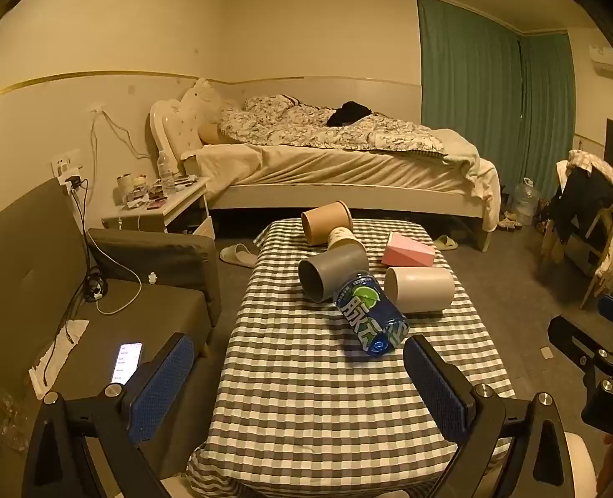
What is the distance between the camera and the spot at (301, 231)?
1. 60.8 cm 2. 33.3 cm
1
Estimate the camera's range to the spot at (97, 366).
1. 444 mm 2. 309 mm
1
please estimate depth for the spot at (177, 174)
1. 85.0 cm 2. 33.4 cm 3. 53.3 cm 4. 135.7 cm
4
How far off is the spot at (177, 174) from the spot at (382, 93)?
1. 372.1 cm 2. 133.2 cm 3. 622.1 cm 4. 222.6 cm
4
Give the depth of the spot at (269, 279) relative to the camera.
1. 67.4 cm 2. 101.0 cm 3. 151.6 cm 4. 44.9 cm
4
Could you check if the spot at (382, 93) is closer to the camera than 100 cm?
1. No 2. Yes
1
